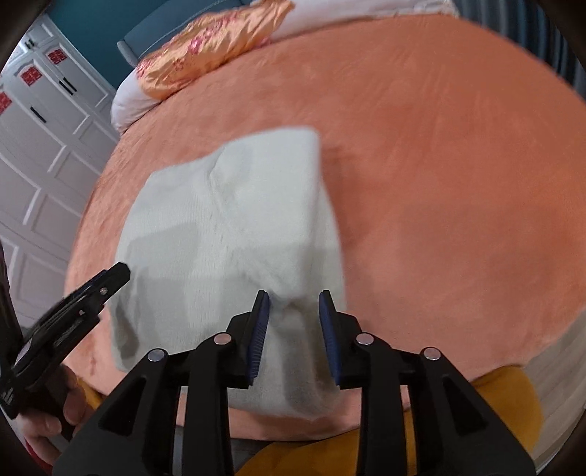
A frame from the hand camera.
<question>Give the 3D distance separating point (408,143) and point (398,308).</question>
<answer>17 cm.</answer>
<question>Give the 3D distance separating point (221,287) and point (128,176).</question>
<answer>57 cm.</answer>
<question>Give the 3D distance separating point (214,295) and point (346,244).</question>
<answer>11 cm.</answer>
<question>Depth-wise, which is further back, point (214,295) or point (408,143)?</question>
<answer>Point (408,143).</answer>
<question>please estimate depth for point (221,287)</question>
<answer>15 cm.</answer>
<question>Need the farther of point (398,308) and point (204,240) from the camera.</question>
<answer>Point (204,240).</answer>
